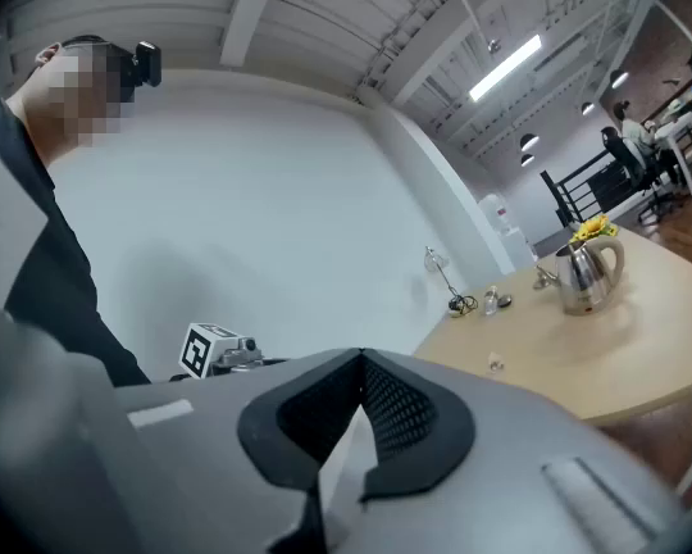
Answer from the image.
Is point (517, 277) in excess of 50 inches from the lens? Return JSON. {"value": false}
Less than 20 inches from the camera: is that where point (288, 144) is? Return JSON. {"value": false}
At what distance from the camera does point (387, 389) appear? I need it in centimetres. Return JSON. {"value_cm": 8.0}
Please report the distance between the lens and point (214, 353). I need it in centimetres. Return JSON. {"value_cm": 22.5}
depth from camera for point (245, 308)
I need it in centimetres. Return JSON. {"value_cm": 57.0}
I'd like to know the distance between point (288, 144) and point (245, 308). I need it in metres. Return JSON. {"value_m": 0.909}
